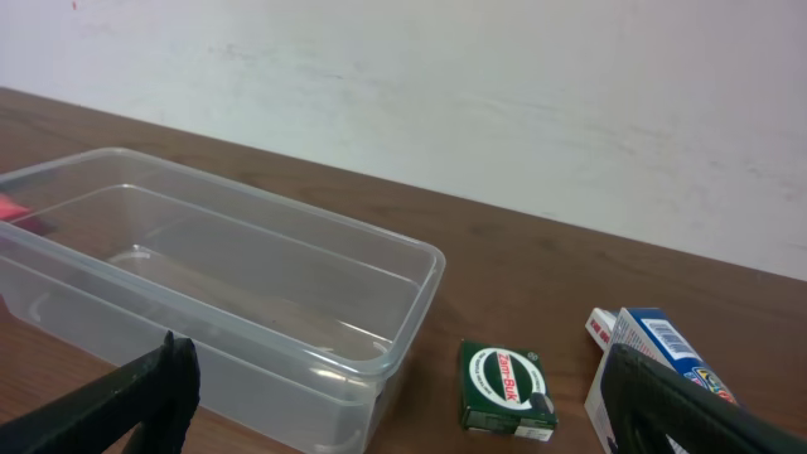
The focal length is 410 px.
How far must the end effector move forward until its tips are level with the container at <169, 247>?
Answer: For the fingertips to be even with the container, the arm must advance 26.1 cm.
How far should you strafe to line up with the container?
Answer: To be in line with the container, the fingertips should slide 21.5 cm left.
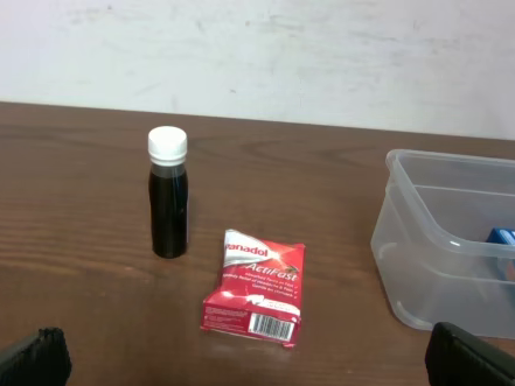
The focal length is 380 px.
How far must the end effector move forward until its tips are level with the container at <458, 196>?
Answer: For the fingertips to be even with the container at <458, 196>, the arm must advance 23.6 cm.
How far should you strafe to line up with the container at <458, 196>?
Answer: To be in line with the container at <458, 196>, the fingertips should slide 19.5 cm right.
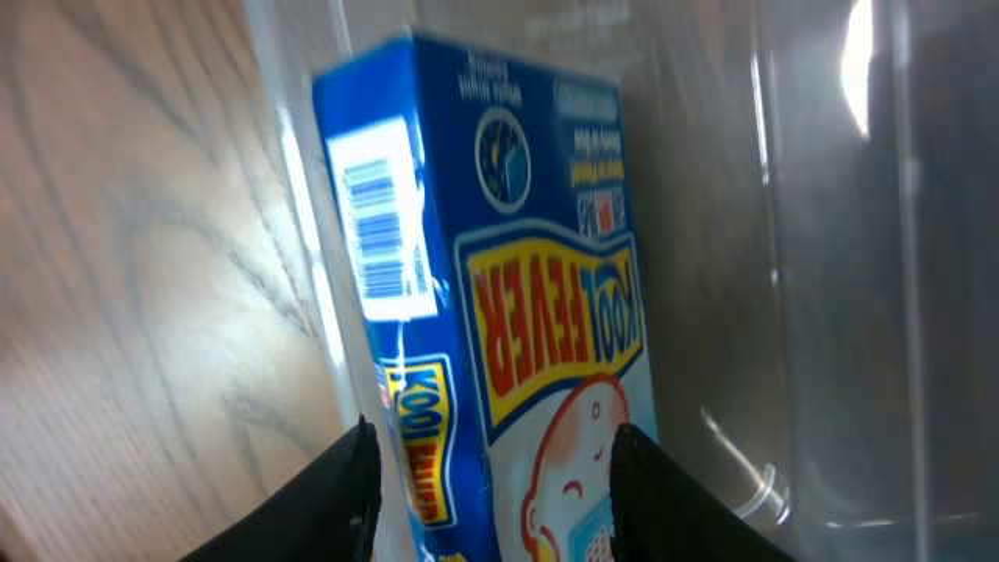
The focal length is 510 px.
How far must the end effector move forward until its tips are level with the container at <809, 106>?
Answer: For the fingertips to be even with the container, the arm must advance 11.0 cm.
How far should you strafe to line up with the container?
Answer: To be in line with the container, the fingertips should slide 10.7 cm right.
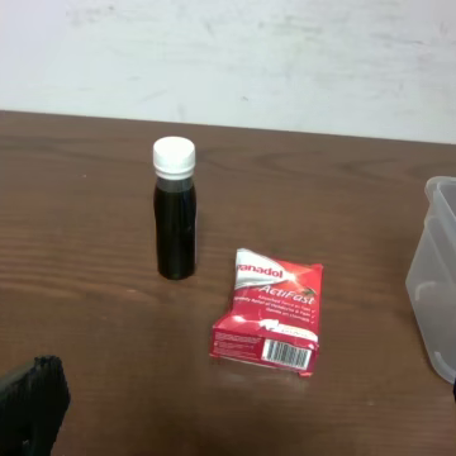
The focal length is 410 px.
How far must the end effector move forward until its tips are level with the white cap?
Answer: For the fingertips to be even with the white cap, the arm must advance 21.5 cm.
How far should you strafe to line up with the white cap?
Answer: To be in line with the white cap, the fingertips should slide 5.4 cm left.
